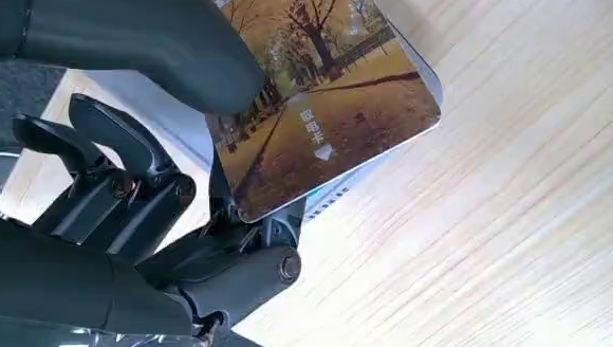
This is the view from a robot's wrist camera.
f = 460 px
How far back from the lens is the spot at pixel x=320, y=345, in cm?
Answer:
The depth is 28.3 cm.
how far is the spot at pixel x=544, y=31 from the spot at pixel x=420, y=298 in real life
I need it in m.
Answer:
My estimate is 0.150 m.
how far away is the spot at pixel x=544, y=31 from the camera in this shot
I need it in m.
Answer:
Depth: 0.187 m.
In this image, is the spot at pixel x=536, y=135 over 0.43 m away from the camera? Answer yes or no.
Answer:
no
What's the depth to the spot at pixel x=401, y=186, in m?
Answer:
It's 0.221 m away.
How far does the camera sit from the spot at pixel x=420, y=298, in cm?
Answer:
It's about 26.5 cm away.
